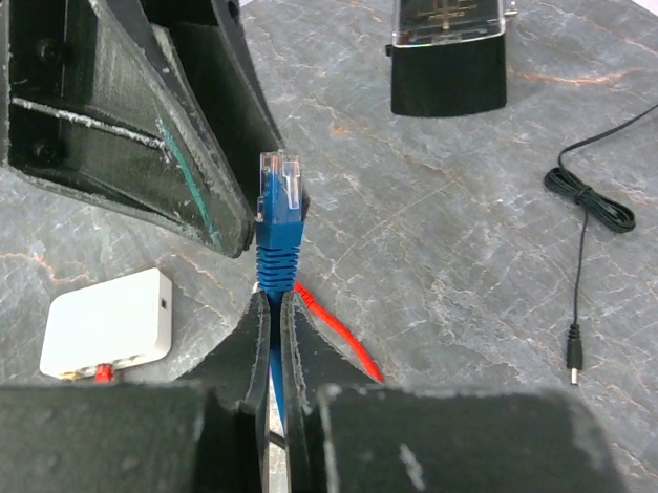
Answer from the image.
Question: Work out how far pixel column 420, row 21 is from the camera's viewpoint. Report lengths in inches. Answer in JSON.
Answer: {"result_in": 13.4}

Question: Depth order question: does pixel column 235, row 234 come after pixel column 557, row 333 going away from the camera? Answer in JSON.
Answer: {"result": false}

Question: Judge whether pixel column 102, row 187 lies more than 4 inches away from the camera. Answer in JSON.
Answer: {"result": true}

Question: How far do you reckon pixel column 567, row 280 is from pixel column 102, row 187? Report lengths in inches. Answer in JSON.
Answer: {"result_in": 11.1}

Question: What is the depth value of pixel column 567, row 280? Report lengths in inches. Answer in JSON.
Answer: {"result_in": 12.0}

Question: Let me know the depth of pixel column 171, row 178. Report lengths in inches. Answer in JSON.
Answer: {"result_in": 5.0}

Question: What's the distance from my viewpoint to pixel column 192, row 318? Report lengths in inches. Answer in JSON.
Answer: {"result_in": 13.8}

